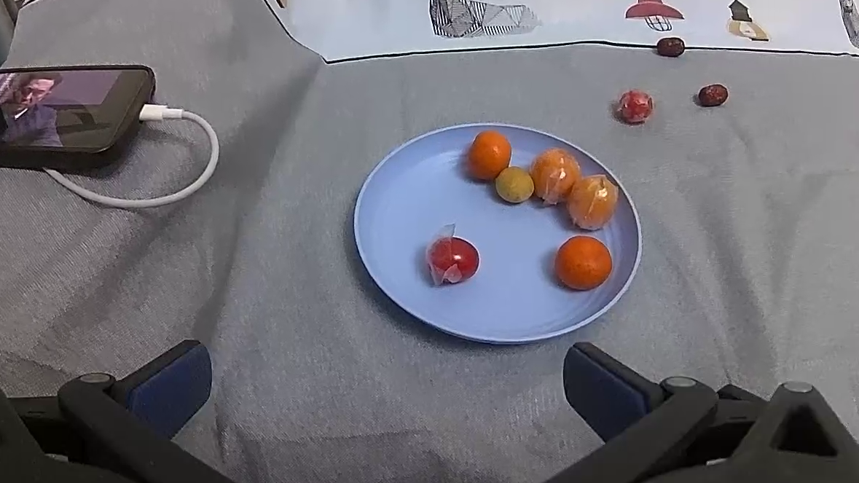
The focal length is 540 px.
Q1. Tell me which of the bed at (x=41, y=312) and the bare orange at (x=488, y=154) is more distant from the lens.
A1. That would be the bare orange.

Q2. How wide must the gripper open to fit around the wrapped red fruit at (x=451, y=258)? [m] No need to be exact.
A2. 0.03 metres or so.

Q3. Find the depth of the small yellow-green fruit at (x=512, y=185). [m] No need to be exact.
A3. I'd estimate 0.39 metres.

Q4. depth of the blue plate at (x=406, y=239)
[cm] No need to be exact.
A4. About 37 centimetres from the camera.

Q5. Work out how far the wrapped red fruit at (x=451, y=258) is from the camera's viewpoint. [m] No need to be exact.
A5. 0.34 metres or so.

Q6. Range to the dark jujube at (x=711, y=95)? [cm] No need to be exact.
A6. Approximately 46 centimetres.

